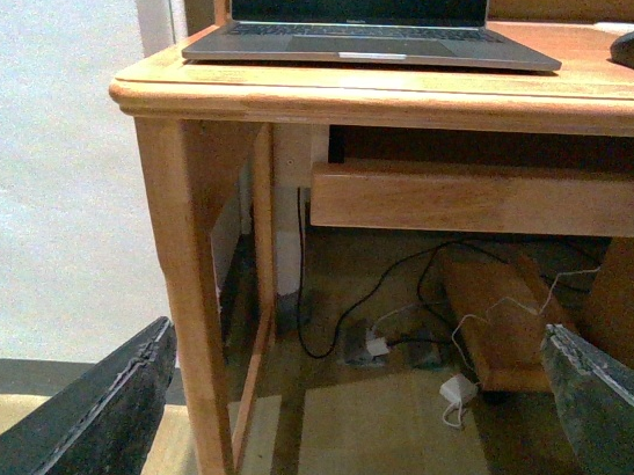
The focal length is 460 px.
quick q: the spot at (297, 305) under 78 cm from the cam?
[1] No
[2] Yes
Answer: 1
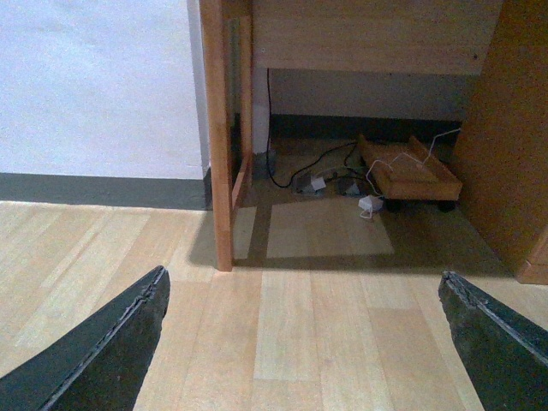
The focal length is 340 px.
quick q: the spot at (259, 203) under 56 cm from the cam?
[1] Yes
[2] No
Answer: 2
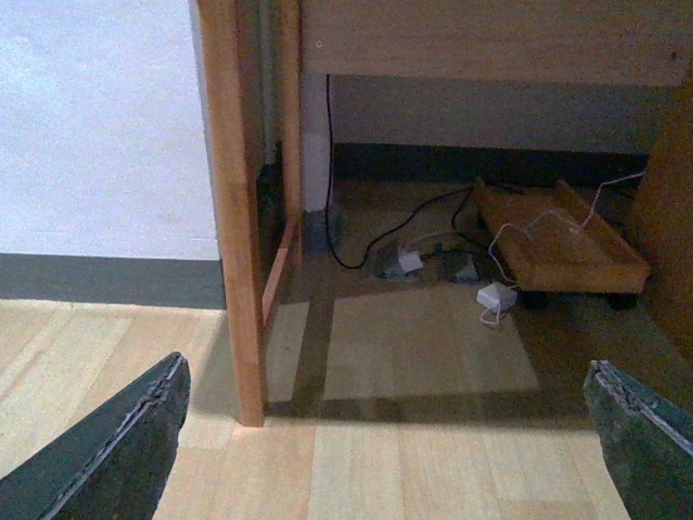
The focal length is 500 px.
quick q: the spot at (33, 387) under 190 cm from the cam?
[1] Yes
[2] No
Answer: 1
